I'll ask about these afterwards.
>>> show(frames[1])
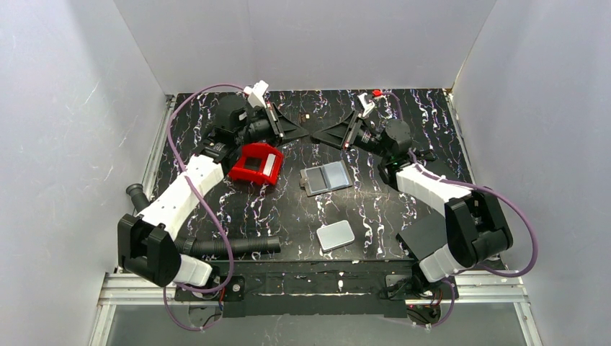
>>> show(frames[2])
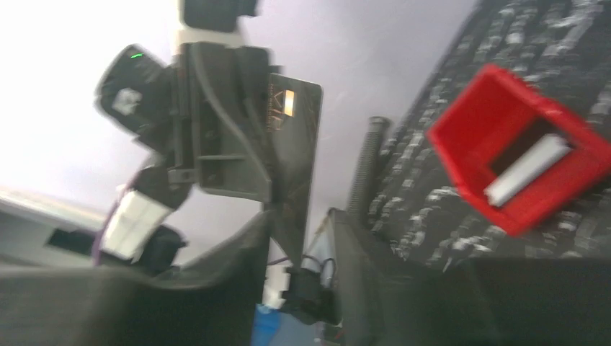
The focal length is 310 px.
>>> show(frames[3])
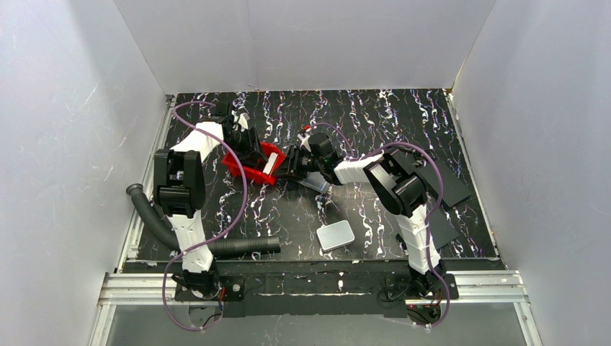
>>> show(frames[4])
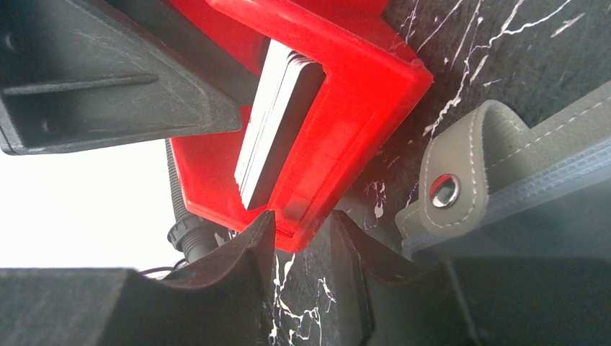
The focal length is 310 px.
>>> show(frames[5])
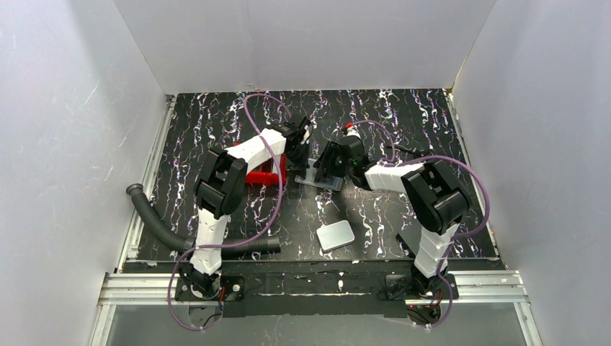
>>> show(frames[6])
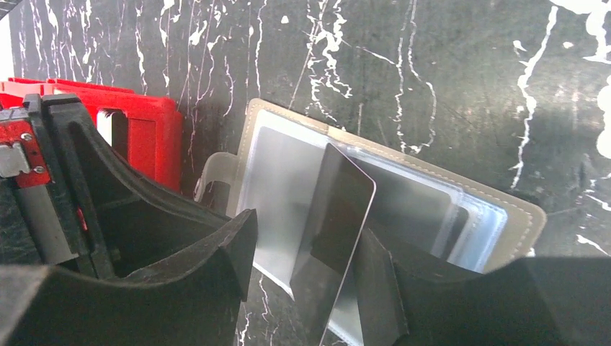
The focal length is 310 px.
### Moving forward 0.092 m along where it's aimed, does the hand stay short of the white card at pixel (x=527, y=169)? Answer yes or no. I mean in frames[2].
Yes

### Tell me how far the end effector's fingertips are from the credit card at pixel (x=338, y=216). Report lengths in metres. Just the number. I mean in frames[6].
0.018

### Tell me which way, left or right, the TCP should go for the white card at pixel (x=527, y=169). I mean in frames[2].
right

